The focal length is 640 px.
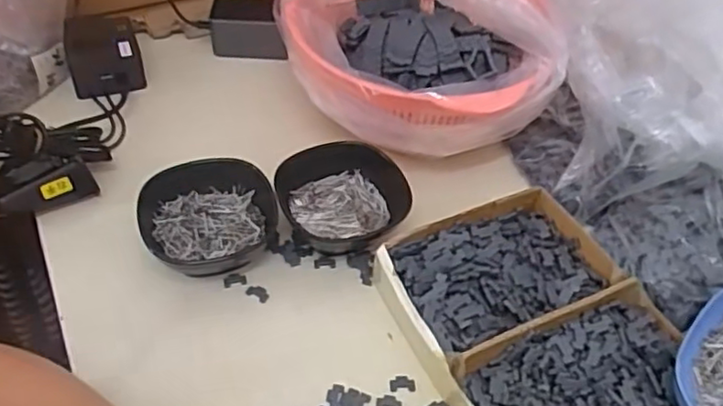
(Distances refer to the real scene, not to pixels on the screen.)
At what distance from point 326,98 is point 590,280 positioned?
0.270 m

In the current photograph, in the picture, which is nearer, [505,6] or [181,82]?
[505,6]

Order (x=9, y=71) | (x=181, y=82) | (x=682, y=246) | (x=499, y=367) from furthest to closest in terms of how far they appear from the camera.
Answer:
(x=181, y=82), (x=9, y=71), (x=682, y=246), (x=499, y=367)

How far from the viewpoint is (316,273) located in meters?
0.535

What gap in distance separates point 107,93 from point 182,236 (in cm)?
23.1

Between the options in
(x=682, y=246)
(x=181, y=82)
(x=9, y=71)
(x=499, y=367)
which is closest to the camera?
(x=499, y=367)

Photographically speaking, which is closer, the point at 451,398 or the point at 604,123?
the point at 451,398

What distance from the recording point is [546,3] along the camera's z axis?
58.2 centimetres

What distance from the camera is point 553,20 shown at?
1.901 feet

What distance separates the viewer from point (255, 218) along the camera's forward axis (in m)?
0.538

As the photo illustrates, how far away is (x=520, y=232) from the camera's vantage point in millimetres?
547

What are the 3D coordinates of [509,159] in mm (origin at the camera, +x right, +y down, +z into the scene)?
(145, -42, 633)

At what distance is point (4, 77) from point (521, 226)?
507mm

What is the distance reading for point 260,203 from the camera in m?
0.561

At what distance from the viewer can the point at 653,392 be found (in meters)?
0.432

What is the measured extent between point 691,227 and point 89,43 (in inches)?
22.63

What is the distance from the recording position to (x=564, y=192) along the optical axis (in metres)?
0.582

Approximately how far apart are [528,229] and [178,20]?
0.455m

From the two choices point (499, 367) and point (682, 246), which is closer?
point (499, 367)

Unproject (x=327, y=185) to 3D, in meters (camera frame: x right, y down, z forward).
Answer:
(-0.030, -0.016, 0.572)

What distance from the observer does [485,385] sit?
0.435 metres

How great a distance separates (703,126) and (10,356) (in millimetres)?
488

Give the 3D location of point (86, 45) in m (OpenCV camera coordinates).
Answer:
(-0.276, -0.158, 0.634)
